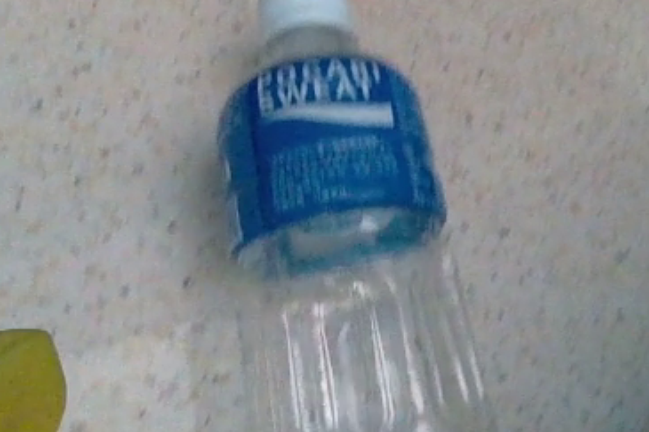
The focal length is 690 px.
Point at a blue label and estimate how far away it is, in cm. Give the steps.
Pixel: (324, 132)
Opposite edges: (224, 163), (426, 132)
Apparent span = √((426 − 224)² + (163 − 132)²) = 204 px
Physical span ≈ 5.7 cm
Depth = focal length × physical span ÷ apparent span = 690 × 5.7 ÷ 204 = 19.3 cm
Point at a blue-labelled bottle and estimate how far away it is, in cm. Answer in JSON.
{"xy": [372, 418], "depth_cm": 21.4}
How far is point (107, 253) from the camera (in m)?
0.204
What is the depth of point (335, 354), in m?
0.218
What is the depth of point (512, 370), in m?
0.242
